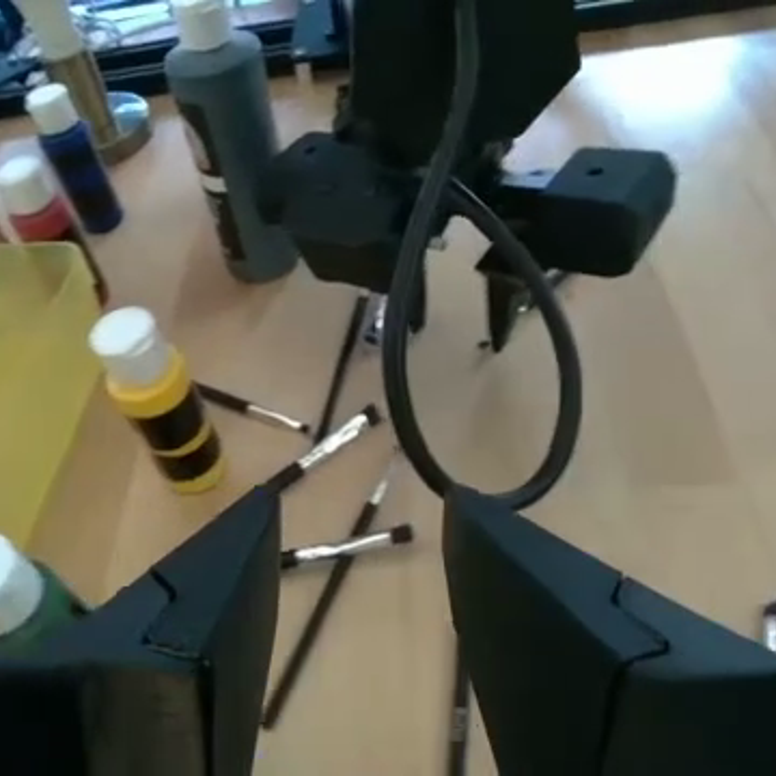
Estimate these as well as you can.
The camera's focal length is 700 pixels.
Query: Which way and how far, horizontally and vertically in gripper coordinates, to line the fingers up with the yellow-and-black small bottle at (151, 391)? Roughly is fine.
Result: Move 7 cm left and 4 cm down.
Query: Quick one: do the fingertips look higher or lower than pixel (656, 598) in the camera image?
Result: In the camera image, the fingertips appear higher than pixel (656, 598).
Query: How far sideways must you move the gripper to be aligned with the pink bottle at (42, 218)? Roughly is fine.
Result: Should be 16 cm left.
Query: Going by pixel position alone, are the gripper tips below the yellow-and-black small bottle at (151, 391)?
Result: Yes.
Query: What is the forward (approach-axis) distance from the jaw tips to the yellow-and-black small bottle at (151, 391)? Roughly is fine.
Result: 18 cm in the pointing direction.
